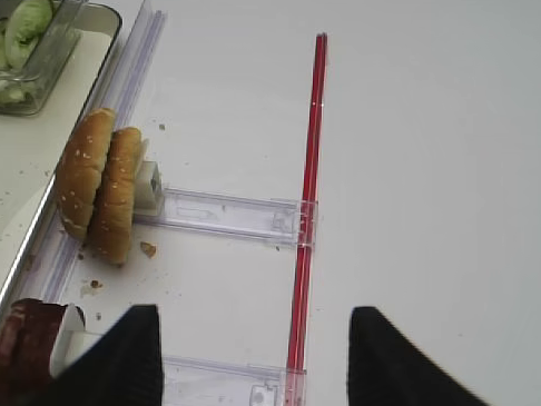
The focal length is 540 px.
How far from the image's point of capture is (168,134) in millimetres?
449

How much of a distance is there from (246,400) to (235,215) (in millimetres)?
135

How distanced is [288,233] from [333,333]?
0.081m

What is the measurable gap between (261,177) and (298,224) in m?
0.052

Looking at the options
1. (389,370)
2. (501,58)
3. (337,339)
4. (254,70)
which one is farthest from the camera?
(501,58)

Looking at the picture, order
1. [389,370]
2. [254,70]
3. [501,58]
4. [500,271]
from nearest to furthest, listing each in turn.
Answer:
1. [389,370]
2. [500,271]
3. [254,70]
4. [501,58]

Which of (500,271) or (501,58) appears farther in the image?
(501,58)

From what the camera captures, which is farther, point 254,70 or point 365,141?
point 254,70

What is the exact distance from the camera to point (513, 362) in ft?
1.162

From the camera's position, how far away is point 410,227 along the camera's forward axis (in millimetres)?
410

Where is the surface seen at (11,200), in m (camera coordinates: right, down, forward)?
(-0.190, -0.002, 0.397)

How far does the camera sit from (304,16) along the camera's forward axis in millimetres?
556

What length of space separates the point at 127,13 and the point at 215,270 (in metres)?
0.304

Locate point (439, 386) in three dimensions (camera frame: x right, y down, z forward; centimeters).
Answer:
(2.6, 2.8, 8.5)

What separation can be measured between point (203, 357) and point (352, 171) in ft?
0.623

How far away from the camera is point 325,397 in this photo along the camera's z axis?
332mm

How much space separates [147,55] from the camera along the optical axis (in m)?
0.504

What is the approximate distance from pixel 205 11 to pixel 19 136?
0.227m

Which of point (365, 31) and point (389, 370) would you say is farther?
point (365, 31)

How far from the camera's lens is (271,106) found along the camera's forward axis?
18.75 inches

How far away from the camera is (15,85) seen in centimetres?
42.2

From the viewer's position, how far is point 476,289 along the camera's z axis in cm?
38.3

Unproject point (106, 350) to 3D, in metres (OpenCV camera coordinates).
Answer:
(-0.029, 0.026, 0.096)
